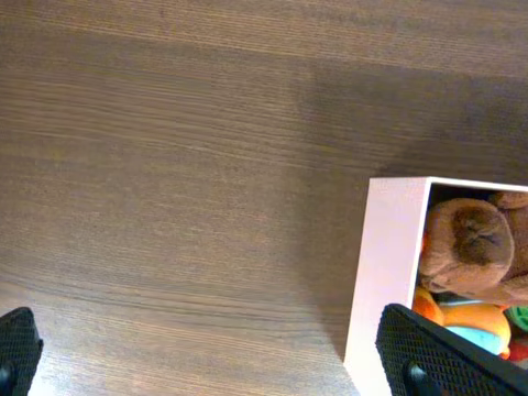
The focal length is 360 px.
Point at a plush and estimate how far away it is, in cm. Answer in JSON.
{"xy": [491, 260], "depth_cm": 24.2}
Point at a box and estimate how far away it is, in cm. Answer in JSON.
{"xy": [398, 196], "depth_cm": 27.7}
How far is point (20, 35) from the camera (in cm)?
36.3
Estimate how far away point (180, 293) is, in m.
0.360
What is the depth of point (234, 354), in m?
0.359
